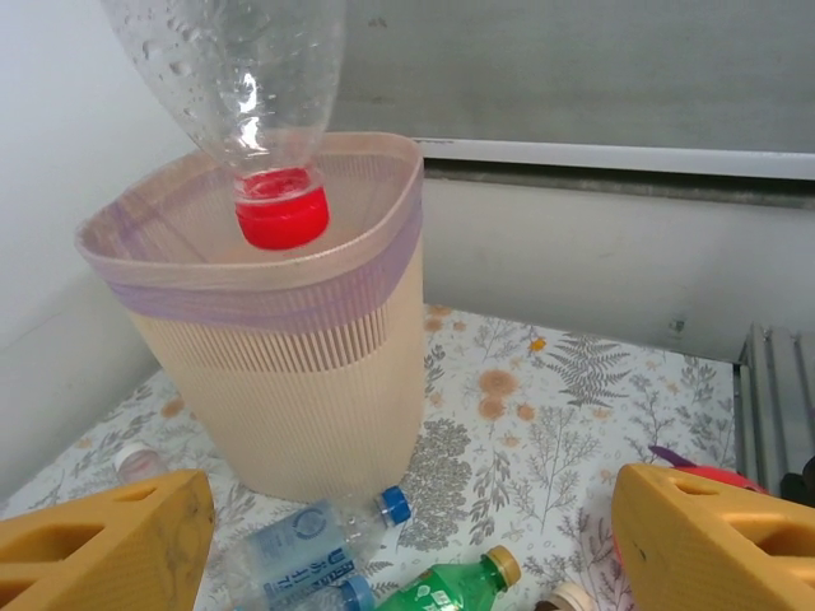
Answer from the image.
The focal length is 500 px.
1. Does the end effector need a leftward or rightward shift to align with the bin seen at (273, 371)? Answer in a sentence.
To center on the bin seen at (273, 371), the arm must translate left.
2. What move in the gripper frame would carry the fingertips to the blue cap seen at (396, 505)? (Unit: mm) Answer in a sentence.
In the end effector's own frame, reaching the blue cap seen at (396, 505) takes a move of 10 mm left, 284 mm down and 260 mm forward.
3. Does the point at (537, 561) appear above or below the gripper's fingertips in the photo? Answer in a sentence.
The point at (537, 561) appears below the gripper's fingertips in the photo.
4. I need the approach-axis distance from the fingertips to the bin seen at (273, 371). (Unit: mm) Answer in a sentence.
The along-axis distance from the fingertips to the bin seen at (273, 371) works out to 240 mm.
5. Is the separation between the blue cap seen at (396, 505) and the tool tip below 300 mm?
no
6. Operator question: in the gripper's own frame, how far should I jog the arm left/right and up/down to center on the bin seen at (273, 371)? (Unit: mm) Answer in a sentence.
To center the bin seen at (273, 371) on the tool axis, the gripper moves 99 mm left and 129 mm down.
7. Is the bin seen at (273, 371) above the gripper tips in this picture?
Yes.
